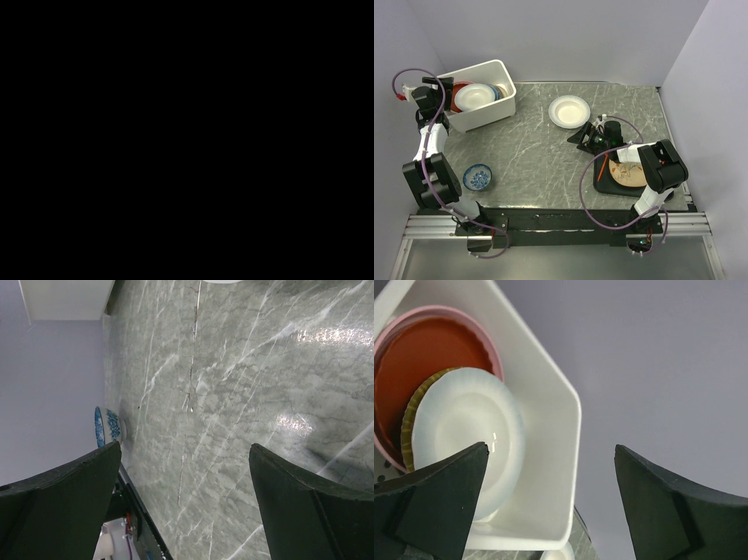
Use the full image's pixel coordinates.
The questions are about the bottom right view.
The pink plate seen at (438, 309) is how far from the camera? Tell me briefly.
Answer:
It's roughly 24 centimetres from the lens.
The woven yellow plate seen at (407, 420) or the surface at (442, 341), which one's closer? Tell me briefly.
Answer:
The woven yellow plate seen at (407, 420) is nearer.
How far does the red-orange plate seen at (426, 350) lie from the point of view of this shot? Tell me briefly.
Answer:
Depth: 25 centimetres.
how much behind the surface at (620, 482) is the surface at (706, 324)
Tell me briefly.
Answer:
It's 20 centimetres deeper.
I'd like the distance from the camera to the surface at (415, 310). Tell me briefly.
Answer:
The camera is 22 centimetres from the surface at (415, 310).
